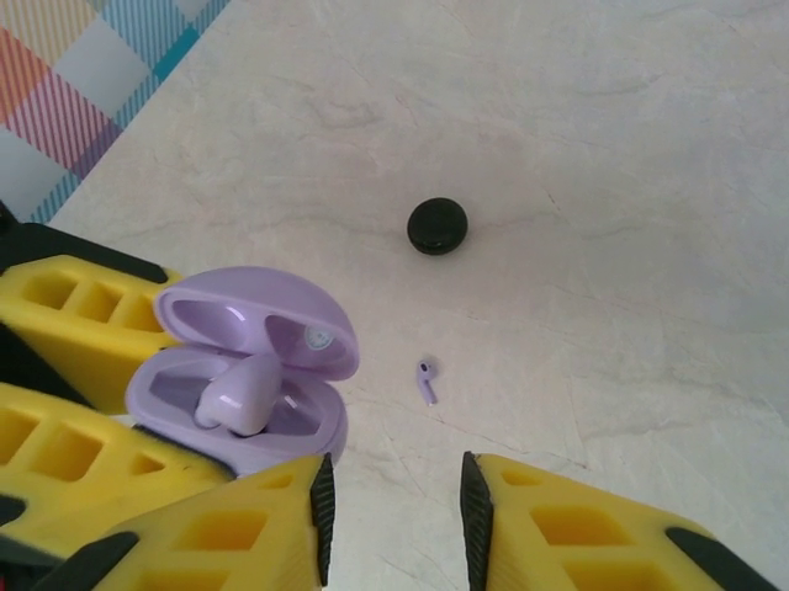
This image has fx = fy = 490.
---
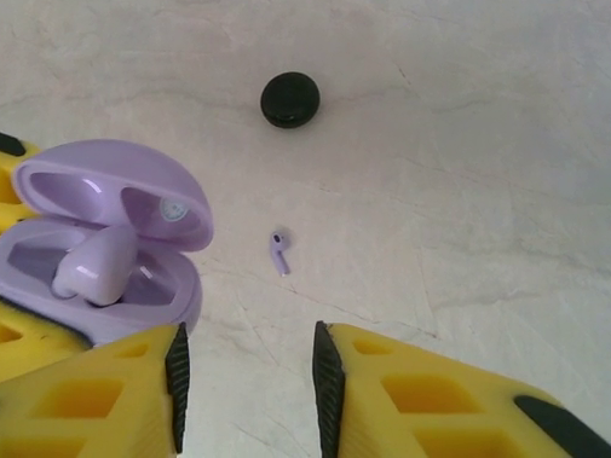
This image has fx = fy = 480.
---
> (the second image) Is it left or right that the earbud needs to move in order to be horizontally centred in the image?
Right
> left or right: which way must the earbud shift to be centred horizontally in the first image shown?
Right
